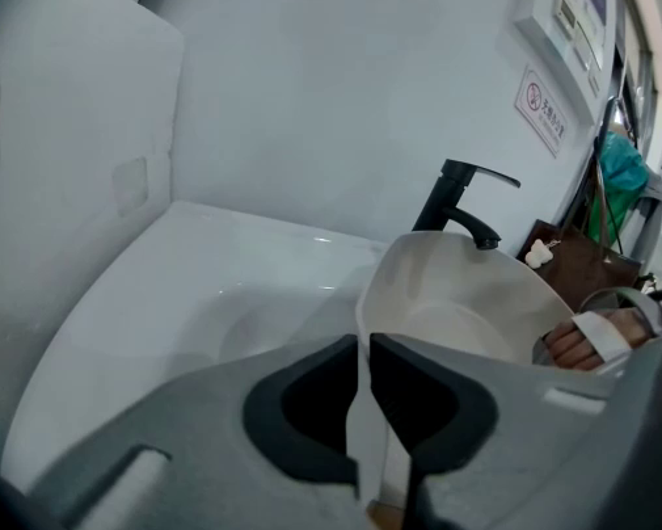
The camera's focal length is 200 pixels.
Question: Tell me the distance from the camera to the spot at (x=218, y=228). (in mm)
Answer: 229 millimetres

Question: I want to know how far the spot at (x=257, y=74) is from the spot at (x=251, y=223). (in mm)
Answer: 199 millimetres

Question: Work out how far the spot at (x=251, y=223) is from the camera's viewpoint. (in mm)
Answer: 255 millimetres

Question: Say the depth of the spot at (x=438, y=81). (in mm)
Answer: 200 millimetres

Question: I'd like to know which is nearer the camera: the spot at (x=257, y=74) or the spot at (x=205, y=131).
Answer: the spot at (x=257, y=74)

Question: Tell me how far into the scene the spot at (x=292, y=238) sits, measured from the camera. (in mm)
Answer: 263 millimetres

